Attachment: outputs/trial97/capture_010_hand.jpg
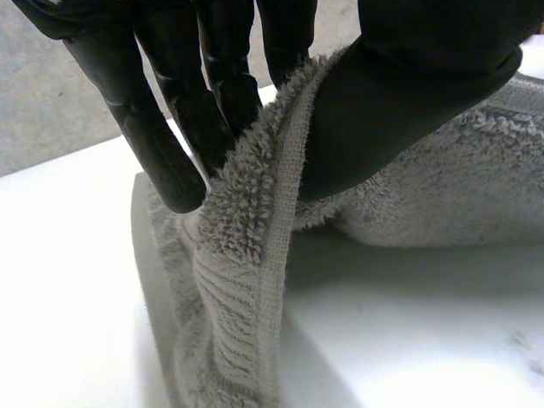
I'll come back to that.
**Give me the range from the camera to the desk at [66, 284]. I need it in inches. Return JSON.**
{"value_in": 11.4}

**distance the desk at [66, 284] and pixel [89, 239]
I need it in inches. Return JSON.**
{"value_in": 2.5}

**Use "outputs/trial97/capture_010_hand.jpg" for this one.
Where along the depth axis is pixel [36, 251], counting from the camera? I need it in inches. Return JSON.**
{"value_in": 13.6}

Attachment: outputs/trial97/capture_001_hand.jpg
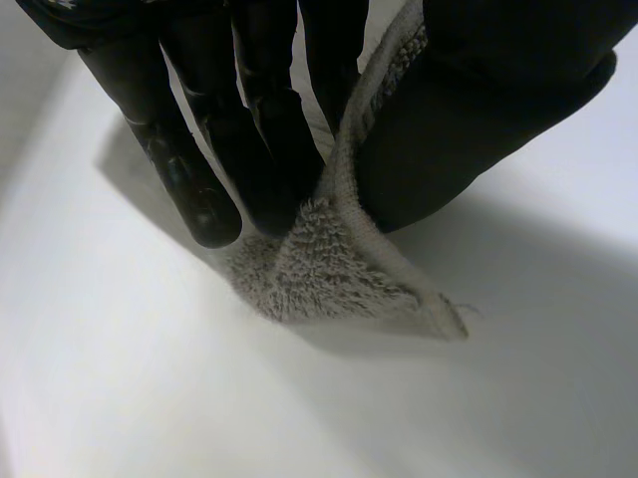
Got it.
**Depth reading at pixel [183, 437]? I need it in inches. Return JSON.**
{"value_in": 9.9}

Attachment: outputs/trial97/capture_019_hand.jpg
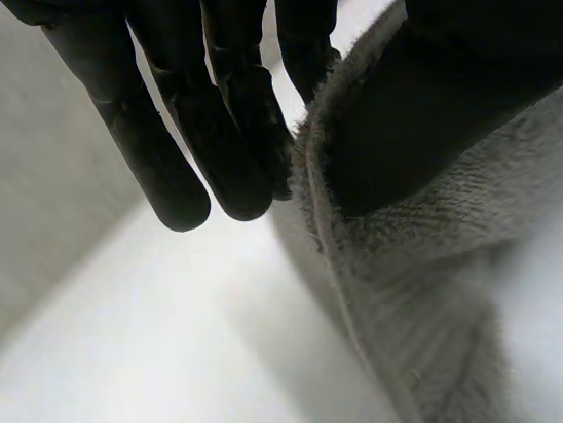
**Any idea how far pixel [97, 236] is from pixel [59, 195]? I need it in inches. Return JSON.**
{"value_in": 3.2}

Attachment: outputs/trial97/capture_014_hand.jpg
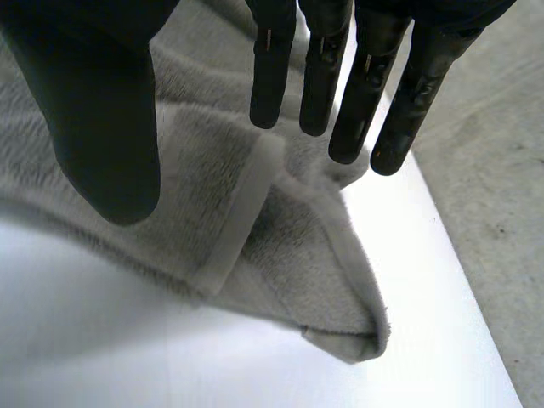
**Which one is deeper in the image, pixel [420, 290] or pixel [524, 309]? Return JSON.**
{"value": "pixel [524, 309]"}

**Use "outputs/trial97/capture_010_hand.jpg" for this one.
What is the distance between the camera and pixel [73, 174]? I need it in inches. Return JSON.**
{"value_in": 20.6}

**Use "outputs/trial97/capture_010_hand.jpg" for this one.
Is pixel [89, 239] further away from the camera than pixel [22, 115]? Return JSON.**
{"value": false}

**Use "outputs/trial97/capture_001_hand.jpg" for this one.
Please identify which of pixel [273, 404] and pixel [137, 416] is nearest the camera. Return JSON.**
{"value": "pixel [273, 404]"}

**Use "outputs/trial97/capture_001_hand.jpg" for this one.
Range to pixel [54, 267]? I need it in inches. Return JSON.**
{"value_in": 16.2}

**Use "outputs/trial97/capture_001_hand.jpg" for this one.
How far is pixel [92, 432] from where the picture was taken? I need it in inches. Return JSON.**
{"value_in": 11.6}

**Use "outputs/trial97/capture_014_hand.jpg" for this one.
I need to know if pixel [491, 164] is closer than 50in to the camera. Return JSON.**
{"value": true}

